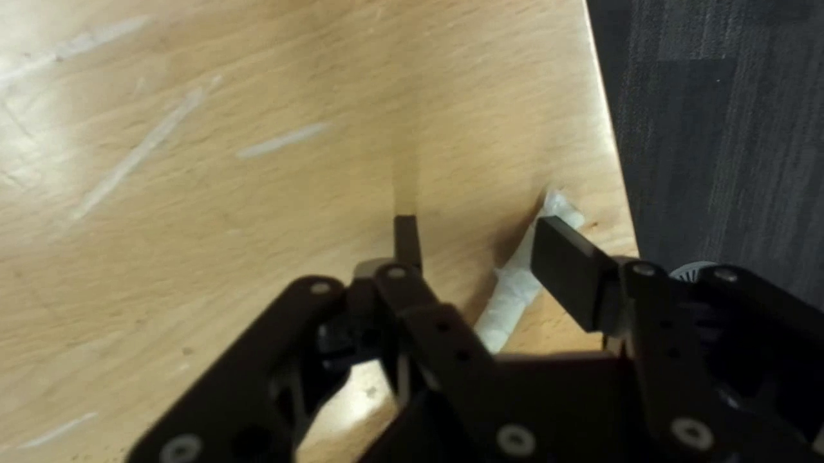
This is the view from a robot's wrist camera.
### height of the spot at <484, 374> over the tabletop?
Its height is 9 centimeters.

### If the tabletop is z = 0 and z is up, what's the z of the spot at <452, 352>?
Its height is 8 centimeters.

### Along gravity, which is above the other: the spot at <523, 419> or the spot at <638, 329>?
The spot at <523, 419> is higher.

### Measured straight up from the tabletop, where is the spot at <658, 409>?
Its height is 10 centimeters.

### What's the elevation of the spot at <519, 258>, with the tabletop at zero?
Its height is 0 centimeters.

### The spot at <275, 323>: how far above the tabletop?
Its height is 7 centimeters.

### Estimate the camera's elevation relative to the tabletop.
It's 15 centimeters up.

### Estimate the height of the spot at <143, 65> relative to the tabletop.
Its height is 0 centimeters.

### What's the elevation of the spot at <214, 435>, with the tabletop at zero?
Its height is 10 centimeters.

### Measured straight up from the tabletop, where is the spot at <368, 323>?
It's 6 centimeters up.

